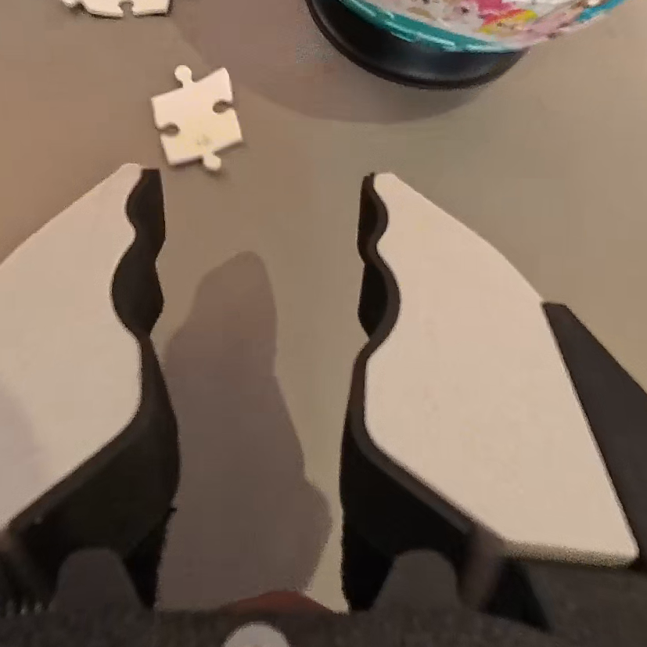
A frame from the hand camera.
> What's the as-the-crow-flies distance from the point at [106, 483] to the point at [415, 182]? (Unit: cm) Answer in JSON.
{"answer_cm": 16.4}
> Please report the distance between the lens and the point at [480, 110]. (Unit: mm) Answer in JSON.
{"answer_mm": 221}
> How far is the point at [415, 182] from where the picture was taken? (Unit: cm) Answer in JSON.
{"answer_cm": 20.9}
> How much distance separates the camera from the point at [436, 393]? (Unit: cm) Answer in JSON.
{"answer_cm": 8.1}
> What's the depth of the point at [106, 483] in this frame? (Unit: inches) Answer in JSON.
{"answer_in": 2.7}
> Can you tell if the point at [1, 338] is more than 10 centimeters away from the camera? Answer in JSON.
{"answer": false}
